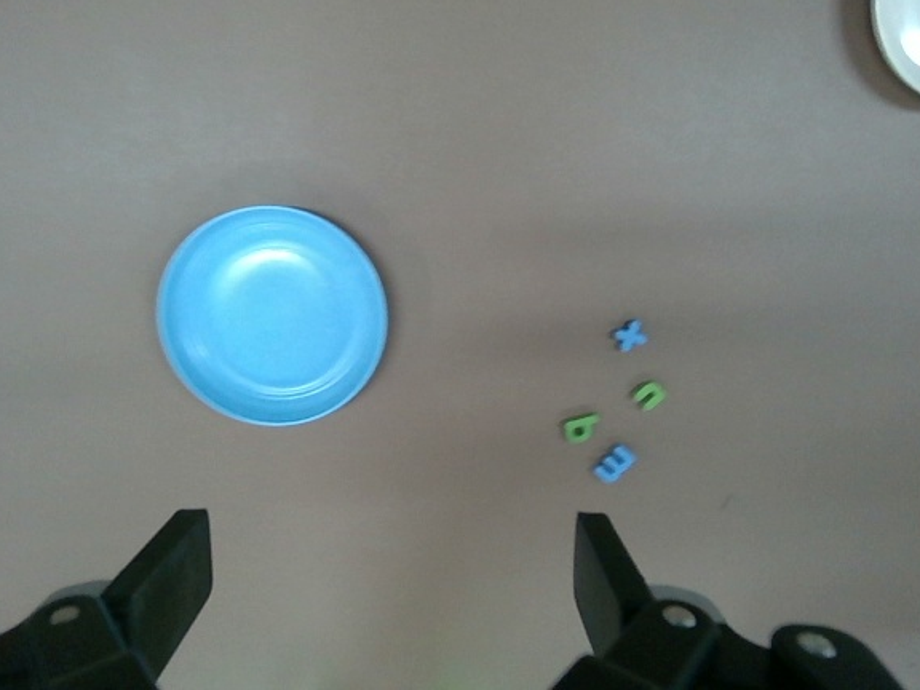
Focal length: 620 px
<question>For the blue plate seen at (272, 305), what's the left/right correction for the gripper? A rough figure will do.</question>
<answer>My estimate is 14 centimetres to the left.</answer>
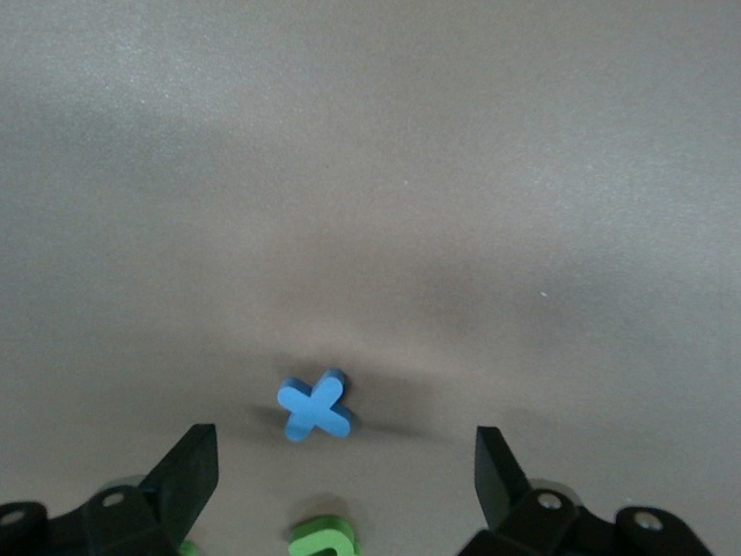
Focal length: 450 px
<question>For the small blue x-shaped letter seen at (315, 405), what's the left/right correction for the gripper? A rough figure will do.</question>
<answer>My estimate is 1 centimetre to the left.</answer>
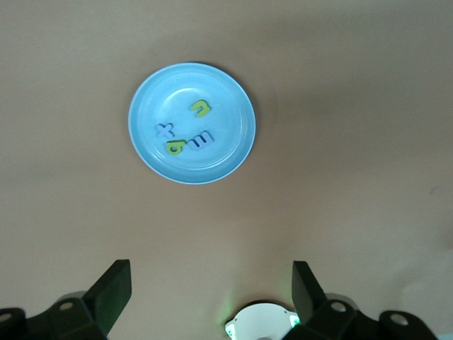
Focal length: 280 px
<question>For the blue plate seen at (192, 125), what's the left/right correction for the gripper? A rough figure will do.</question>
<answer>My estimate is 5 centimetres to the left.</answer>
